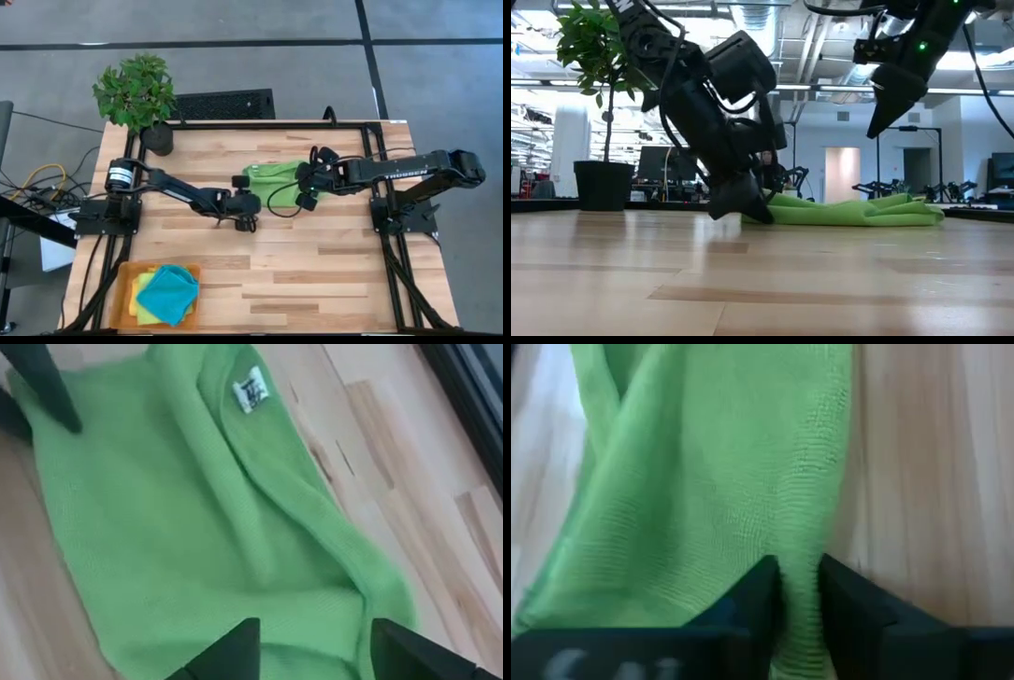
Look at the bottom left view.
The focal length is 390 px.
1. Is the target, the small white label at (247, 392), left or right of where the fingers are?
Left
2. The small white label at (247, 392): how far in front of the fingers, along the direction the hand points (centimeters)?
19.6 cm
